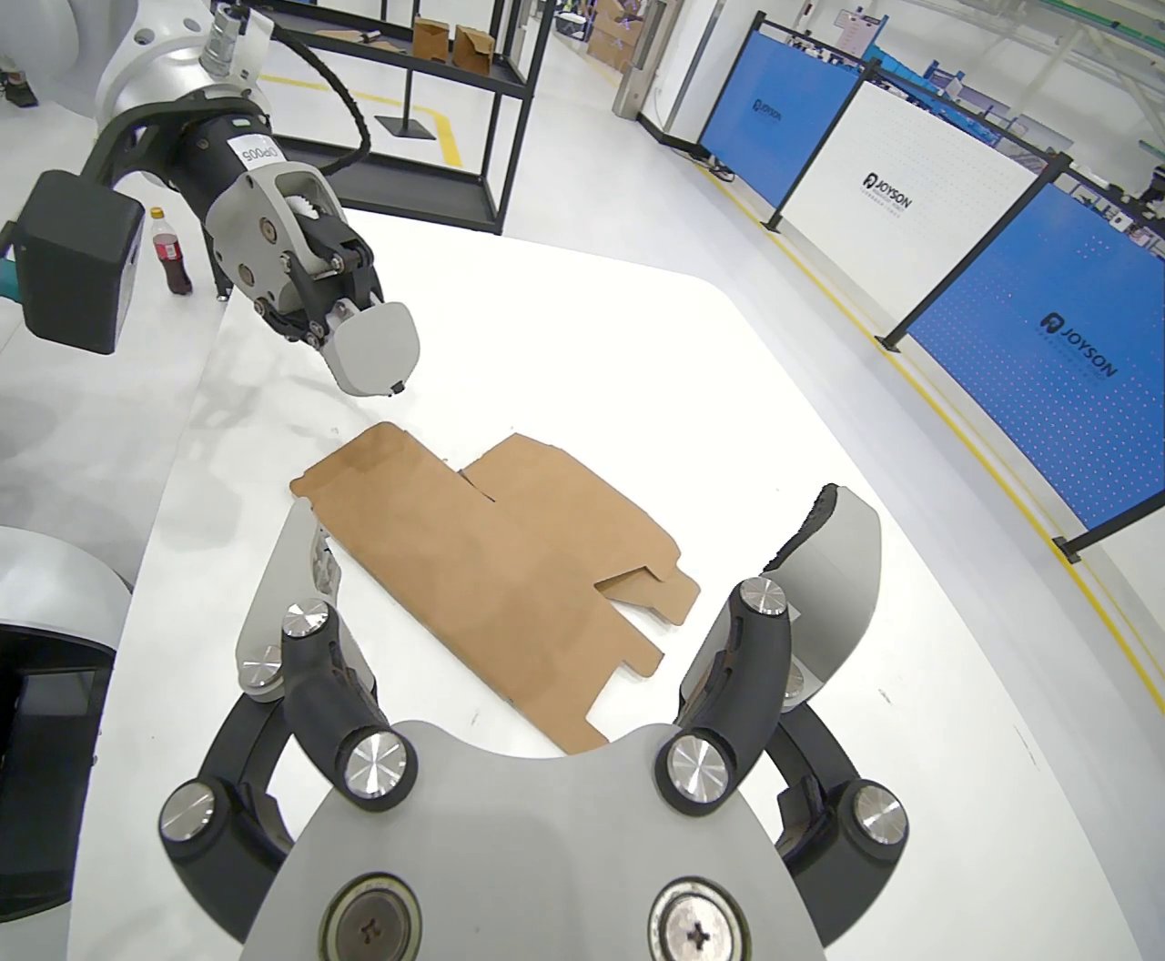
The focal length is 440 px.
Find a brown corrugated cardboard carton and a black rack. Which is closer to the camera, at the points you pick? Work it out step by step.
Brown corrugated cardboard carton: at (495, 555), depth ≈ 27.7 cm
Black rack: at (382, 185), depth ≈ 129.4 cm
Compare the depths: 27.7 < 129.4
Answer: brown corrugated cardboard carton
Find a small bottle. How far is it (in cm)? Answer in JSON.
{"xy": [164, 235], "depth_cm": 113.7}
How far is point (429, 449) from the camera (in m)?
0.312
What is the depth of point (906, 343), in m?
2.486
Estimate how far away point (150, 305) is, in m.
1.200
